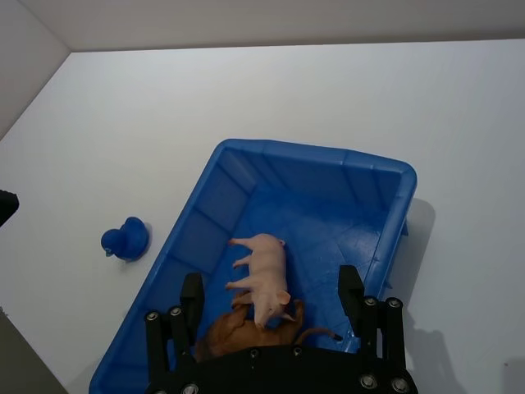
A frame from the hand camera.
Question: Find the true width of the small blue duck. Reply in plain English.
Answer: The breadth of the small blue duck is about 5.2 cm.

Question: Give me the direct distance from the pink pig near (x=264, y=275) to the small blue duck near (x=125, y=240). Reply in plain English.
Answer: The actual distance between the pink pig and the small blue duck is close to 19.7 cm.

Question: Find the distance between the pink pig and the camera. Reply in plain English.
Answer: The camera sees the pink pig at a depth of 25.2 cm.

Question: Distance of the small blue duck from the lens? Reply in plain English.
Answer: The camera is separated from the small blue duck by 36.9 cm.

